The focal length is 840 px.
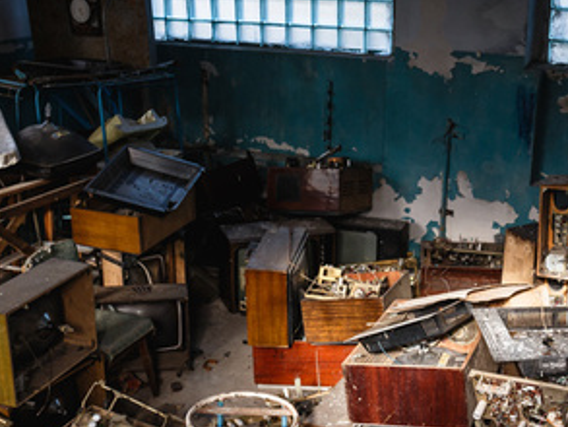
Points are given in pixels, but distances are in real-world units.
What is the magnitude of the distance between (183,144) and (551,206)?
4542 mm

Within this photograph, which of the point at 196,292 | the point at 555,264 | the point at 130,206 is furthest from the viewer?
the point at 196,292

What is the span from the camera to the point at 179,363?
286 inches

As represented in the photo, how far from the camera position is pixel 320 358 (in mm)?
6406

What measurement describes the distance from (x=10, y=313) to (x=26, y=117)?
14.4 ft

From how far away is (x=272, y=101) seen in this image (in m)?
9.30

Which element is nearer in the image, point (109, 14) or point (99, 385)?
point (99, 385)

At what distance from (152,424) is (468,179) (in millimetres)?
4162

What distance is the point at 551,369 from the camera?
4592 millimetres

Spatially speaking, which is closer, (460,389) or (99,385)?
(460,389)

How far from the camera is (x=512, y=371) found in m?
5.03

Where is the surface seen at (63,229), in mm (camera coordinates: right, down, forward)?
(-2082, 176, 8389)

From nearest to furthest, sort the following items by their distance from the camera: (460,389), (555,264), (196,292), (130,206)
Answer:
1. (460,389)
2. (555,264)
3. (130,206)
4. (196,292)

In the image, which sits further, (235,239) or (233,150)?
(233,150)

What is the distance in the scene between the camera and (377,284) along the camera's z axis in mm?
6322

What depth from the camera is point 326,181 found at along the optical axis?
8380 mm

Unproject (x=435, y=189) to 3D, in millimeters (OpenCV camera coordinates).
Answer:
(1570, -251, 8613)

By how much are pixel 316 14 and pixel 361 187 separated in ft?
6.44

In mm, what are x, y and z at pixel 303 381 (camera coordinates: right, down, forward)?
(156, 1314, 6525)

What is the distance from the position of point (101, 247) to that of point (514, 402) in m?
3.86

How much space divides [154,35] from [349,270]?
12.7 feet

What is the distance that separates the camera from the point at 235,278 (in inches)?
319

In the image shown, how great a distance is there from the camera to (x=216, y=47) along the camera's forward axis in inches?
373
